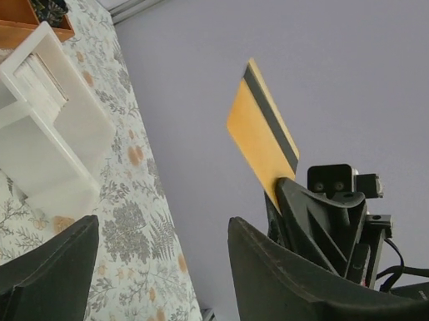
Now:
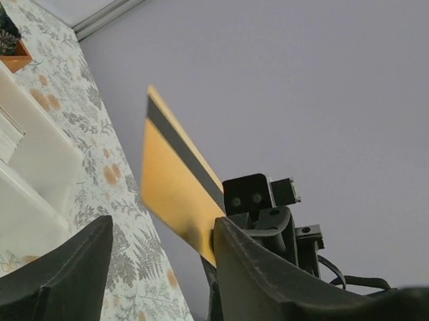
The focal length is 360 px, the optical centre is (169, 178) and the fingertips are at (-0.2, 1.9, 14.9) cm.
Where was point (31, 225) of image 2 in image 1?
[64, 187]
